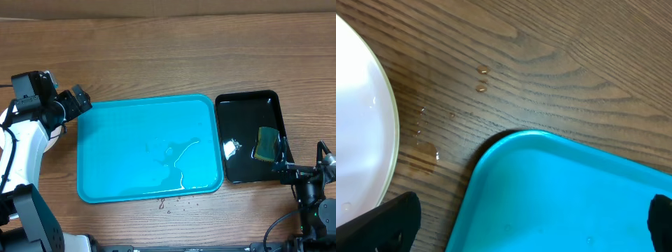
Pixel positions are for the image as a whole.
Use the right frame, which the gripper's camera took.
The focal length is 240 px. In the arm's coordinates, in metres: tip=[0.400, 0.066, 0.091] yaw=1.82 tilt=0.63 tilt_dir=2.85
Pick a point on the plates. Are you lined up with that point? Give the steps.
Plates: pixel (337, 128)
Spot straight below the gripper: (491, 172)
Offset right in the image ≈ -0.100 m
Offset up in the image ≈ 0.032 m
Image right, in the arm's axes = (cos(yaw), sin(yaw)) = (cos(1.82), sin(1.82)) = (-0.247, 0.969)
Image up, in the arm's axes = (-sin(yaw), cos(yaw)) = (-0.969, -0.247)
Move = offset right × image right + offset up × image up = -0.100 × (-0.247, 0.969) + 0.032 × (-0.969, -0.247) = (-0.006, -0.105) m
Goal = tip + move = (0.400, 0.066) + (-0.006, -0.105) = (0.394, -0.039) m
Distance to move = √((-0.006)² + (-0.105)²) = 0.105 m
Lined up (within 0.02 m)? 0.105 ≥ 0.02, so no
